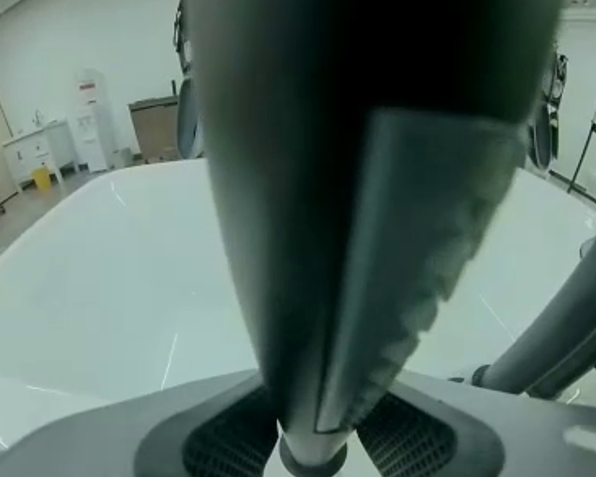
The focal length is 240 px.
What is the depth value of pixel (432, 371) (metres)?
0.564 m

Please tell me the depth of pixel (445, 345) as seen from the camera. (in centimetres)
62.4 cm

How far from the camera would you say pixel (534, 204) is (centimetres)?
61.1 cm

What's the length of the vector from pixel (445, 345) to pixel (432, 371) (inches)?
4.1 in

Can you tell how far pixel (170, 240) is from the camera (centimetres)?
71.1 cm

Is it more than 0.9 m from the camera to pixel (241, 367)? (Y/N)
N

